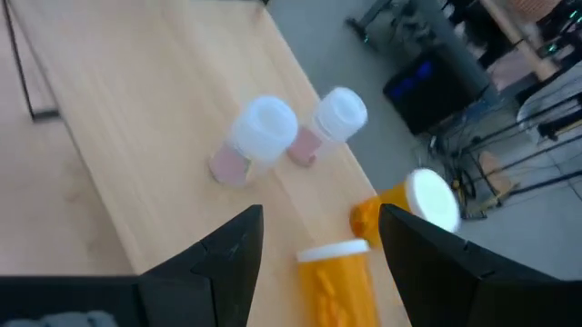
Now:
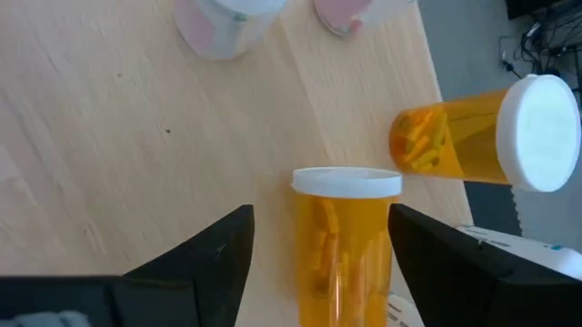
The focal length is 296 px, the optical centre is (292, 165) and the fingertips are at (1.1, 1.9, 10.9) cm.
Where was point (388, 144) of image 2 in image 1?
[351, 229]
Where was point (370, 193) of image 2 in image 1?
[350, 248]
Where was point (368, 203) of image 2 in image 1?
[350, 257]
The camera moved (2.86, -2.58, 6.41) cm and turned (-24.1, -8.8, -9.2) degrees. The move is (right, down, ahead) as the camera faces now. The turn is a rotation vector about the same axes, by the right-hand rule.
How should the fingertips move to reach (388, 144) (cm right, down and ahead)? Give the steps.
Same point in image 1: (351, 229)
Lens distortion: small
Without the rotation = (351, 229) rotated by (24.1, 8.8, 9.2) degrees = (399, 116)
Shift in y = 116 - 144 = -28 px
Pixels from centre = 116 - 165 = -49 px
Depth = (focal length * move down - pixels from centre * move ahead) / shift = (296 * (-2.58) - (-49) * 6.41) / (-28) = (-763.68 - (-314.09)) / (-28) = -449.59 / (-28) = 16.1 cm
Right of the camera = (x - centre x) * depth / focal length = (388 - 292) * 16.1 / 296 = 5.2 cm
Down from the camera = (y - centre y) * depth / focal length = (144 - 165) * 16.1 / 296 = -1.1 cm
From the fingertips = (right, down, depth) - fingertips = (5.2, -1.1, 16.1) - (1.1, 1.9, 10.9) = (4.1, -3.0, 5.2) cm
Would closing now pinch that exact spot? no
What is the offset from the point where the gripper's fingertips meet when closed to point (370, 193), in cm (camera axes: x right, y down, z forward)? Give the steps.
Same point in image 1: (350, 248)
Lens distortion: small
Without the rotation = (350, 248) rotated by (24.1, 8.8, 9.2) degrees = (392, 134)
Shift in y = 134 - 193 = -59 px
Pixels from centre = 134 - 165 = -31 px
Depth = (focal length * move down - pixels from centre * move ahead) / shift = (296 * (-2.58) - (-31) * 6.41) / (-59) = (-763.68 - (-198.71)) / (-59) = -564.97 / (-59) = 9.6 cm
Right of the camera = (x - centre x) * depth / focal length = (370 - 292) * 9.6 / 296 = 2.5 cm
Down from the camera = (y - centre y) * depth / focal length = (193 - 165) * 9.6 / 296 = 0.9 cm
From the fingertips = (right, down, depth) - fingertips = (2.5, 0.9, 9.6) - (1.1, 1.9, 10.9) = (1.4, -1.0, -1.3) cm
Would closing now pinch that exact spot? maybe
